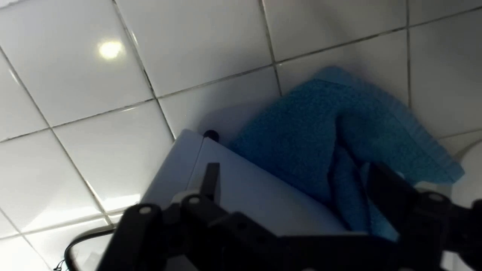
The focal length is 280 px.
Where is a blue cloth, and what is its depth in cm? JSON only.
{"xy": [297, 139], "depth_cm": 24.7}
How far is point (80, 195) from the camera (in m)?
0.31
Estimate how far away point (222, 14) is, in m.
0.22
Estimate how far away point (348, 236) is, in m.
0.10
